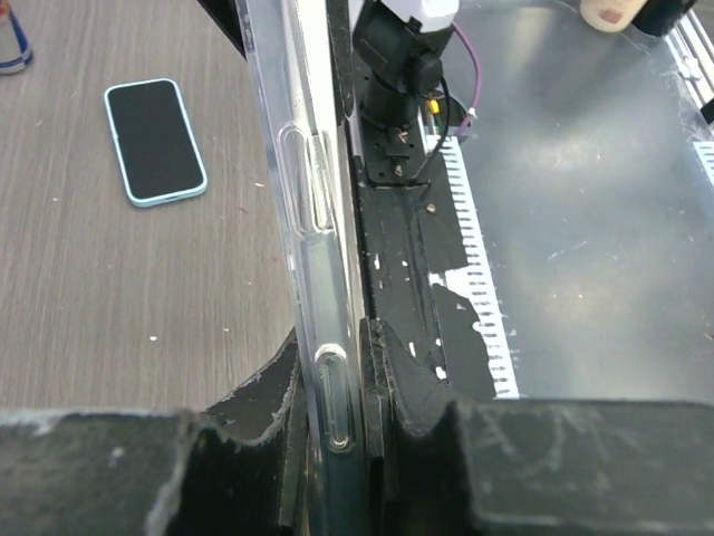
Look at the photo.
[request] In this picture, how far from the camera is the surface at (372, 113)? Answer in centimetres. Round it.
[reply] about 54 cm
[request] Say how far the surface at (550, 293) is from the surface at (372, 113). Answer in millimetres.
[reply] about 275 mm
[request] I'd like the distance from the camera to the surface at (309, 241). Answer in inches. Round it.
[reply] about 3 in
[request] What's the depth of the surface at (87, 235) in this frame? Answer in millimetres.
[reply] about 450 mm
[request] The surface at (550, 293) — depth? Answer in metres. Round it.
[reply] about 0.50 m
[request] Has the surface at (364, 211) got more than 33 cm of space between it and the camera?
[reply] yes
